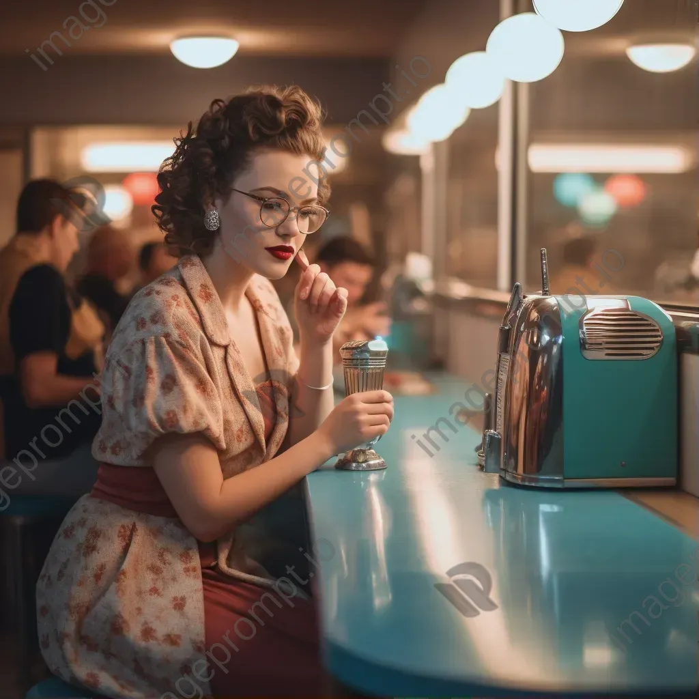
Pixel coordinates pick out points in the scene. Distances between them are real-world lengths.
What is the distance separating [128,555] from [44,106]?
21.2 ft

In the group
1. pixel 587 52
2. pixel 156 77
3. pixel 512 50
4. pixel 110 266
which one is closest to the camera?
pixel 512 50

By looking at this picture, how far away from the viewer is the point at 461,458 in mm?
1462

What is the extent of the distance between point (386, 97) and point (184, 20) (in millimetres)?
1649

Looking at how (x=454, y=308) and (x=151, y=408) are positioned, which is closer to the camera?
(x=151, y=408)

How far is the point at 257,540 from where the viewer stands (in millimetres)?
1376

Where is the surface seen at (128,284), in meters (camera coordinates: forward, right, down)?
(7.12, -1.86, -0.54)

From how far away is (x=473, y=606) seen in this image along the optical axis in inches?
29.5

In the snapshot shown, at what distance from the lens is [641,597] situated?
30.9 inches

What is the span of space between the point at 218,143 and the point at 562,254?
69.2 inches

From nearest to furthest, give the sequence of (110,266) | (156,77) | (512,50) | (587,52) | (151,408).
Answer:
(151,408) < (512,50) < (587,52) < (110,266) < (156,77)

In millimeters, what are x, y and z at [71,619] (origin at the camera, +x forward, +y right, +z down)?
(1138, -375, 364)

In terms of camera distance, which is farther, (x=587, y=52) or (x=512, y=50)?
(x=587, y=52)

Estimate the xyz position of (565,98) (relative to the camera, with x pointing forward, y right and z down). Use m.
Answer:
(2.67, 0.68, -0.79)

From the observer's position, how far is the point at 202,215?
137 centimetres

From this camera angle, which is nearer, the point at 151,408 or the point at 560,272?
the point at 151,408

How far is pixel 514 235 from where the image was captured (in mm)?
2785

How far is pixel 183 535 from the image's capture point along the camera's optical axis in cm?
120

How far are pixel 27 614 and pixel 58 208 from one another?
3.64 ft

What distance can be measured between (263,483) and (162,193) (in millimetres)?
555

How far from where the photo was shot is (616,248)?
10.5ft

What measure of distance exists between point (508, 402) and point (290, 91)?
625 mm

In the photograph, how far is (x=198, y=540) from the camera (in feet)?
4.13
